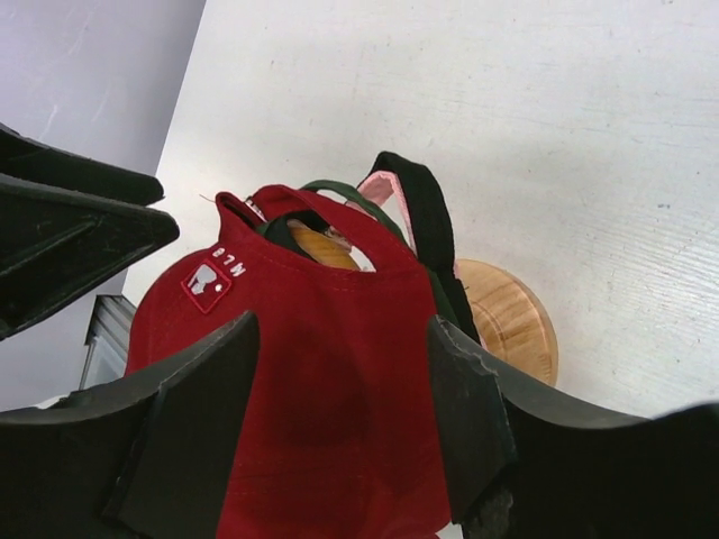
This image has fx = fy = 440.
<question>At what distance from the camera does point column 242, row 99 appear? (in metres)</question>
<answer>About 0.597 metres</answer>
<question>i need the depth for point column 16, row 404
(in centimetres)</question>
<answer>About 73.7 centimetres</answer>
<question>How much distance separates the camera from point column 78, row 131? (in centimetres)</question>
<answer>About 66.0 centimetres</answer>
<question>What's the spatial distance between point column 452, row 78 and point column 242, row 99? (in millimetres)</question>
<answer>About 319 millimetres</answer>
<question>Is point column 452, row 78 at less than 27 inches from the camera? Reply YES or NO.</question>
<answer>YES</answer>
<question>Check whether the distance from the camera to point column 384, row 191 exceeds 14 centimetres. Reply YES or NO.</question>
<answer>YES</answer>
